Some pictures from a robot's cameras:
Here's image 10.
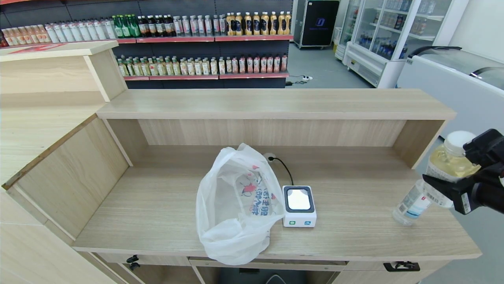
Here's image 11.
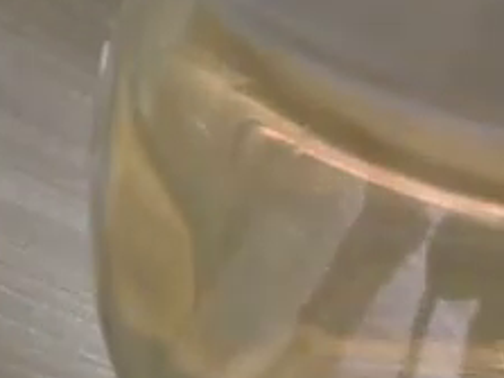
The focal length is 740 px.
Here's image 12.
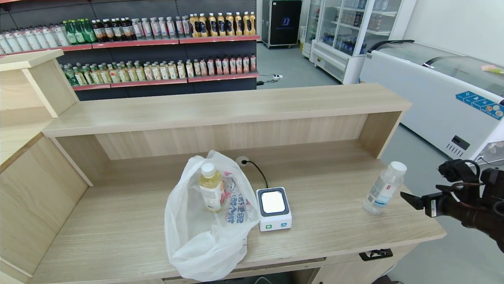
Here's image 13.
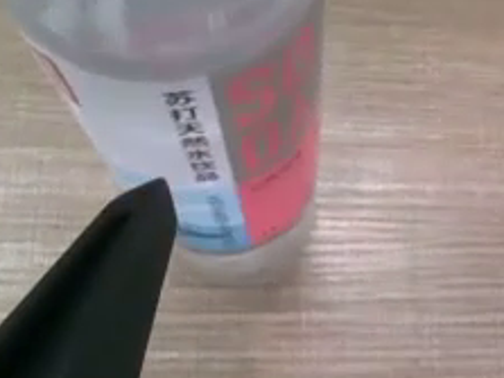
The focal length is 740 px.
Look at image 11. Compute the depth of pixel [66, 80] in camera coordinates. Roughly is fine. 44 cm
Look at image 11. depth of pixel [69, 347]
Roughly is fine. 38 cm
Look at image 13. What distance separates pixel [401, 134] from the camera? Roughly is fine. 29 cm
